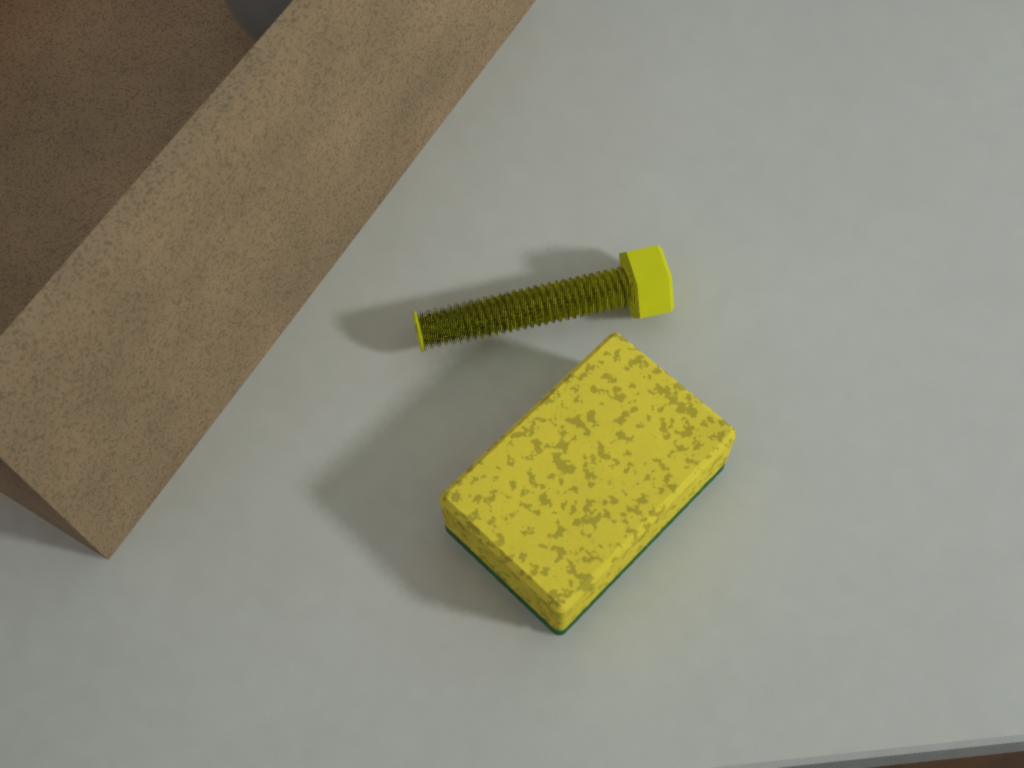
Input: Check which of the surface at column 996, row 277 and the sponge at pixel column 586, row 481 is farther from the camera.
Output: the surface at column 996, row 277
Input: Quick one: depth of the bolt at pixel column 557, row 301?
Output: approx. 0.443 meters
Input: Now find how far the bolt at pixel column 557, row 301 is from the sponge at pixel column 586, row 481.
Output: approx. 0.077 meters
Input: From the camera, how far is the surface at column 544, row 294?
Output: approx. 0.444 meters
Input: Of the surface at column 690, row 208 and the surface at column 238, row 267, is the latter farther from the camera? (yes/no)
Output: no
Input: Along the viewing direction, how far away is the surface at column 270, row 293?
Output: approx. 0.436 meters
